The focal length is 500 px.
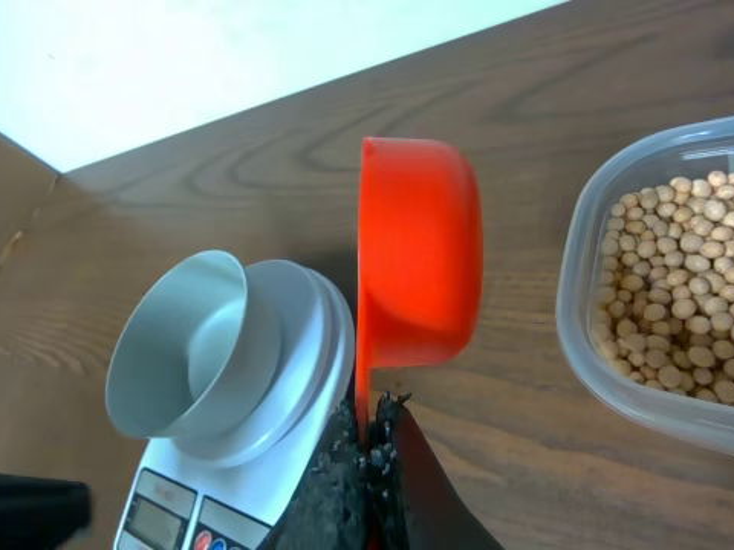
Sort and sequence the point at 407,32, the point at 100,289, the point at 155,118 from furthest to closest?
the point at 155,118, the point at 100,289, the point at 407,32

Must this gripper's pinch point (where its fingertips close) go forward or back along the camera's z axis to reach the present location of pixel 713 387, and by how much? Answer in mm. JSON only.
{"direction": "forward", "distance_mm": 66}

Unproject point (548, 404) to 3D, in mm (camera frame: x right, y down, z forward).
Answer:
(87, 62, 239)

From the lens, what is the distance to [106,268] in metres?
0.604

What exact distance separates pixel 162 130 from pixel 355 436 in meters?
0.716

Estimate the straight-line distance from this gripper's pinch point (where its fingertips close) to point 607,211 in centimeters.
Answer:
15.6

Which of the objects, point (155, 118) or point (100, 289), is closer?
point (100, 289)

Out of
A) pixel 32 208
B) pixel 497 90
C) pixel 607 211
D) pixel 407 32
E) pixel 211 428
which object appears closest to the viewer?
pixel 607 211

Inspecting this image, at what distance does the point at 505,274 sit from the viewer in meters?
0.288

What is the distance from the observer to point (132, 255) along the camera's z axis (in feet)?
1.901

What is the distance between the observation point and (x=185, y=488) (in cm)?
31.4

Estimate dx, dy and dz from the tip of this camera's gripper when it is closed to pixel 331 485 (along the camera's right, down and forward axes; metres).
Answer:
(-0.003, -0.004, -0.024)

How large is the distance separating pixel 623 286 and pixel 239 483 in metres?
0.232

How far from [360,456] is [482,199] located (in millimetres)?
269

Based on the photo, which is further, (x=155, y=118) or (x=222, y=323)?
(x=155, y=118)

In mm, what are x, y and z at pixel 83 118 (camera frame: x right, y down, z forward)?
(-430, -238, 737)

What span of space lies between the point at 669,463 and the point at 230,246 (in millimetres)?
380

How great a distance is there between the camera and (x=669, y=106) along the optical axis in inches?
11.21

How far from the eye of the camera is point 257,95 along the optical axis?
1.885ft

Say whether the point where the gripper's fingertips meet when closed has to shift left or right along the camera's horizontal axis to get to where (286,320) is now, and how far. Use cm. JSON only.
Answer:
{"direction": "left", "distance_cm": 4.8}

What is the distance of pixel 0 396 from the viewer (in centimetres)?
59.1

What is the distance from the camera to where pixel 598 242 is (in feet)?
0.645

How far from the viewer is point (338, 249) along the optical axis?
37.9 cm

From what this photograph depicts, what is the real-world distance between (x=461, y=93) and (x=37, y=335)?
0.587 m

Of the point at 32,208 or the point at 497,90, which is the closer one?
the point at 497,90

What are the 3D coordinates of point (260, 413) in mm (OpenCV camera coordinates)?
(-61, 80, 285)

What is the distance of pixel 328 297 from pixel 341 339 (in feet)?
0.105
